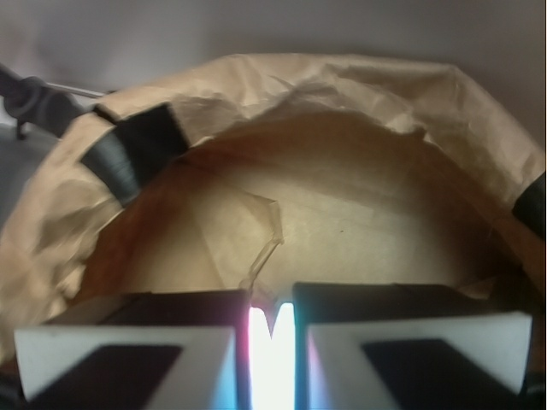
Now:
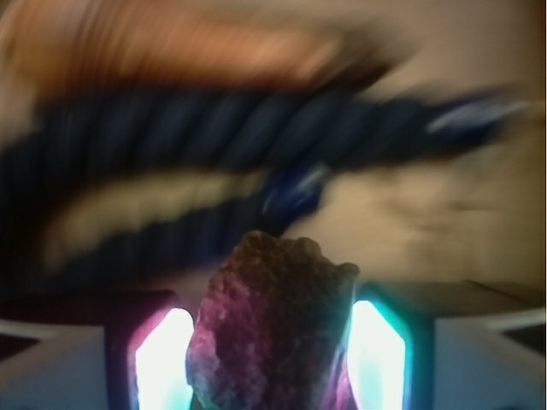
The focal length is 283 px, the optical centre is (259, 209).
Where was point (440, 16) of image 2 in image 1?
[382, 213]
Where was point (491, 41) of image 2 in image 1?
[414, 219]
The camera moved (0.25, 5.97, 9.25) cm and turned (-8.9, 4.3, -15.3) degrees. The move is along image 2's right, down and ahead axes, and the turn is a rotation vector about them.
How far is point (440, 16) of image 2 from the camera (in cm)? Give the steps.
Same point in image 1: (382, 213)
Lens distortion: too large to triangulate
Estimated depth ≈ 8.8 cm
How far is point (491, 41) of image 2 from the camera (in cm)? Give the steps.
Same point in image 1: (414, 219)
Lens distortion: too large to triangulate
Estimated depth ≈ 8.5 cm
